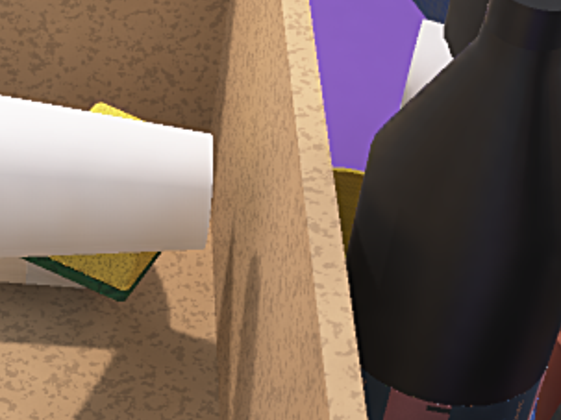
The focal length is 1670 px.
Give the 3D distance separating the cup at column 76, row 182 and the bottle at column 473, row 239. Give it in inches.
7.4 in
What distance is the bottle at column 473, row 239 from the camera at in inches?
22.8 in
Please report the distance between the lens and the cup at column 76, row 182. Give it in inches.
27.2 in
